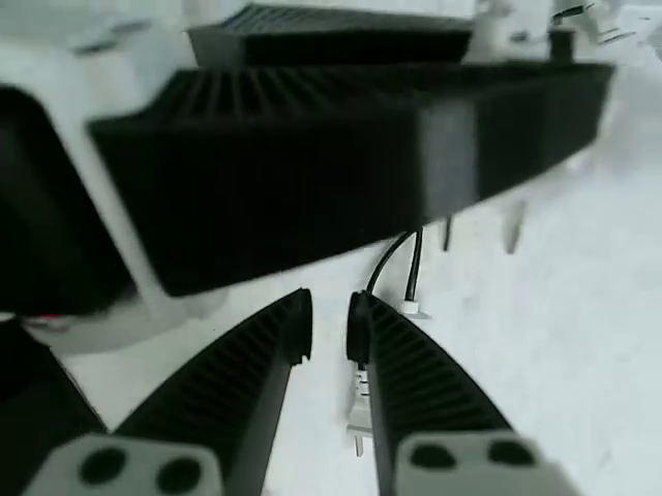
The z-distance from the camera to the spare plug seen at (358, 413) is 26.9 centimetres.
Looking at point (327, 322) and point (422, 404), what sits nearer the lens is point (422, 404).
The depth at point (61, 401) is 25.2 centimetres.
Measured point to point, point (434, 376) and the spare plug seen at (358, 413) are 18.4 centimetres apart.
